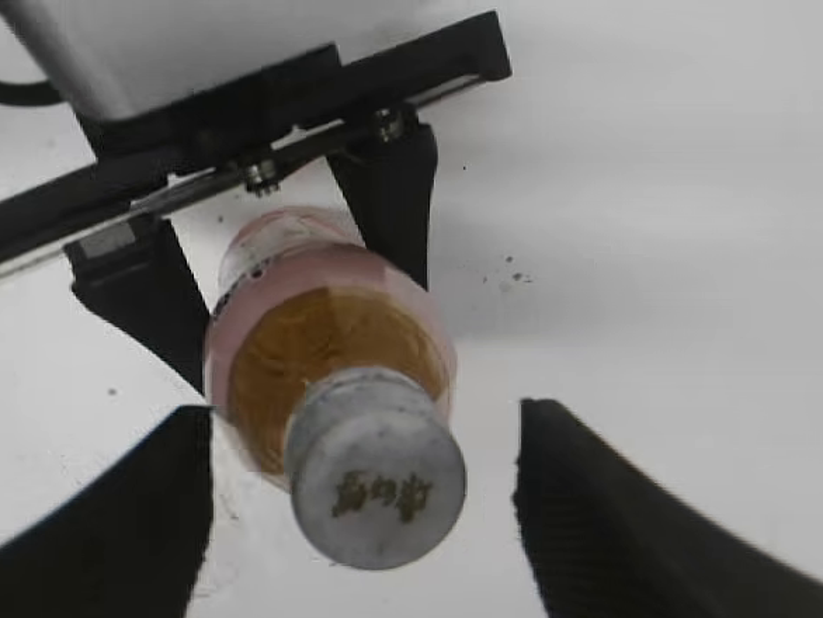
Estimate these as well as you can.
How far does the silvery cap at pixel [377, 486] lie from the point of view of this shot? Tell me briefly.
The silvery cap at pixel [377, 486] has a depth from the camera of 11.0 cm.
